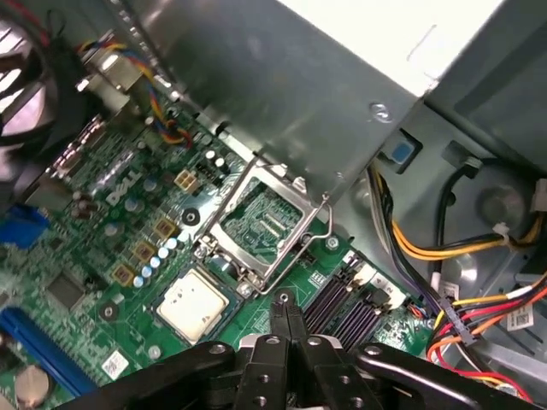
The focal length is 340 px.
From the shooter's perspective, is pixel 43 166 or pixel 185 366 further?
pixel 43 166

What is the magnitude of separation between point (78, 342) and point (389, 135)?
21.2 cm

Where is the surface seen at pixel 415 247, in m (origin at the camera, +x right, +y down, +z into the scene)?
(0.073, 0.018, 0.172)

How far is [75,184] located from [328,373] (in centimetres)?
20.0

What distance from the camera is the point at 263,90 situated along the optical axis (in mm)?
124

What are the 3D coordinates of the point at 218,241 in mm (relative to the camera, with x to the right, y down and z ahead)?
(-32, 18, 203)

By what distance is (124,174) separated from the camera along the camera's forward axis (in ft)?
0.72

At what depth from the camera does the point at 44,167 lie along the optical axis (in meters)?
0.17

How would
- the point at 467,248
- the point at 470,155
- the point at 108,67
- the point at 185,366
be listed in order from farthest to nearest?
the point at 470,155, the point at 108,67, the point at 467,248, the point at 185,366

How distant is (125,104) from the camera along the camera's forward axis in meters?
0.19

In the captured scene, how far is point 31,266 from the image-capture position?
0.694 ft

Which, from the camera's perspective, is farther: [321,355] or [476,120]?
[476,120]

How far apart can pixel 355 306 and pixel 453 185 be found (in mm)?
102

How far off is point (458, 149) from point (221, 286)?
17.7 centimetres

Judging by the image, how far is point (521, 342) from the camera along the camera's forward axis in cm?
19.7

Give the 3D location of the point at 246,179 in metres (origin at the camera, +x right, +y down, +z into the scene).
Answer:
(-0.014, -0.018, 0.193)

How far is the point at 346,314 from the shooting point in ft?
0.64

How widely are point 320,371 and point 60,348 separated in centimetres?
18.2

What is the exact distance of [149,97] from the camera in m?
0.22

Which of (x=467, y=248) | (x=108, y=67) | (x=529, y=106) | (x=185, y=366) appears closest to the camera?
(x=185, y=366)

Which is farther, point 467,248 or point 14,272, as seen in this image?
point 14,272

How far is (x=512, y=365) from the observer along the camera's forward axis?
14.8 cm

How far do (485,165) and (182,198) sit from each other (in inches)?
7.76
